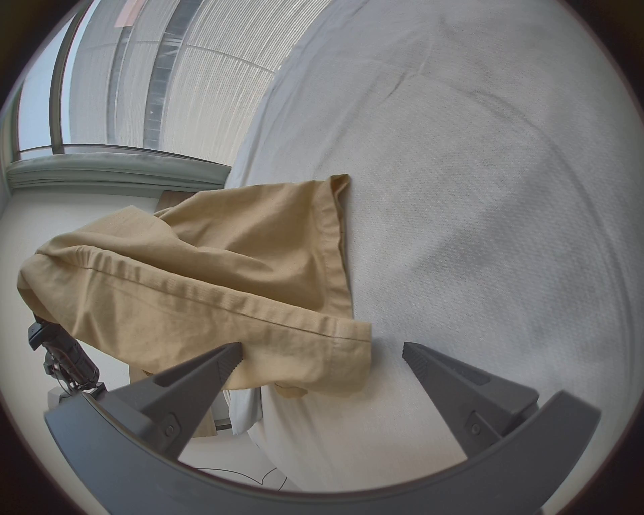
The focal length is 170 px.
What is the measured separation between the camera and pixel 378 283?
4.43 inches

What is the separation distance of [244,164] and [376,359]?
76.9 cm

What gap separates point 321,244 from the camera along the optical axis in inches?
5.72

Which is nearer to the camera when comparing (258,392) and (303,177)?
(303,177)

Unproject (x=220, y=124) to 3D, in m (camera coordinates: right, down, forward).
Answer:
(-0.647, -0.854, 0.844)

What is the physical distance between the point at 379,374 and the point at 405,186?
0.13 m

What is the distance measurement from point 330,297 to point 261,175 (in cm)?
33.6

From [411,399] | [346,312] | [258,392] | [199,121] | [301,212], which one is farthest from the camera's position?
[199,121]

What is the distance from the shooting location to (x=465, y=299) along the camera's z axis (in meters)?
0.07

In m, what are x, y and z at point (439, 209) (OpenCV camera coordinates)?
(0.065, -0.027, 0.082)

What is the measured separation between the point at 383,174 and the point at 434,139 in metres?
0.04

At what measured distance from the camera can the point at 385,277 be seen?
109 millimetres

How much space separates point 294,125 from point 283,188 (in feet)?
0.58

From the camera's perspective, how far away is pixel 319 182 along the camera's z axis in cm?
15.5

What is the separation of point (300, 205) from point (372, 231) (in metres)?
0.07

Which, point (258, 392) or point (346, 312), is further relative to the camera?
point (258, 392)

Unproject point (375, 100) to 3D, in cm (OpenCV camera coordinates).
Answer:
(4.7, -13.6, 11.5)

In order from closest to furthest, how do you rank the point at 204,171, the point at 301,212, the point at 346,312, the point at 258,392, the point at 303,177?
the point at 346,312 < the point at 301,212 < the point at 303,177 < the point at 258,392 < the point at 204,171

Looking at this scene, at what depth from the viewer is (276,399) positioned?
8.89 inches

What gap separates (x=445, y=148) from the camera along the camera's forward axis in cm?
7.6

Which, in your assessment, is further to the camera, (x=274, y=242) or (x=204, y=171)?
(x=204, y=171)

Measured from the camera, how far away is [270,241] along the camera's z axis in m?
0.14

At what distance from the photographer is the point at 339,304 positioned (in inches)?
5.24
